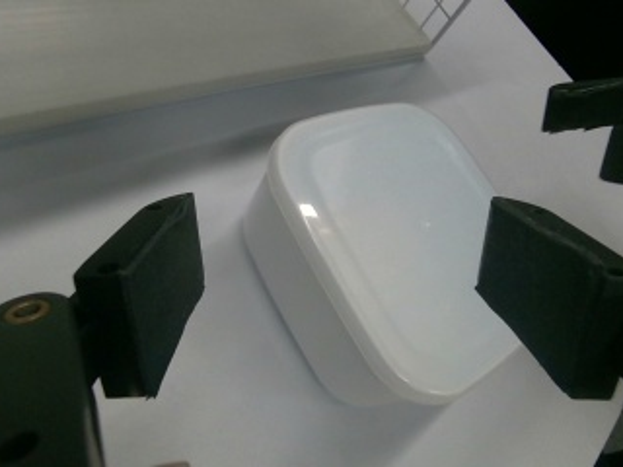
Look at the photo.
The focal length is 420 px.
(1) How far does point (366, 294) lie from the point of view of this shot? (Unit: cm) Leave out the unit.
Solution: 14.9
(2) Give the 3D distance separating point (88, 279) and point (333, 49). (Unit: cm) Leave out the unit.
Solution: 26.4
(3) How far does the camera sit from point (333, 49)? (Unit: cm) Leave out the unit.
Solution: 29.0
